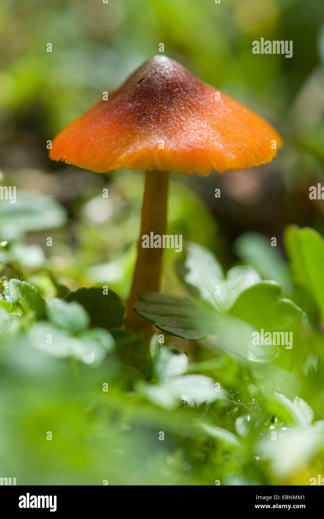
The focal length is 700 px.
What does the mushroom stem at (149,255) measure across? Reply in plain English.
=> The breadth of the mushroom stem at (149,255) is about 3 mm.
Distance from the green leaf at (182,391) to the mushroom stem at (149,255)? Reply in plain English.
=> The mushroom stem at (149,255) and the green leaf at (182,391) sit about 30 mm from each other.
Need the farther of the green leaf at (182,391) and the mushroom stem at (149,255) from the camera. Reply in plain English.
=> Between the green leaf at (182,391) and the mushroom stem at (149,255), the more distant from the lens is the mushroom stem.
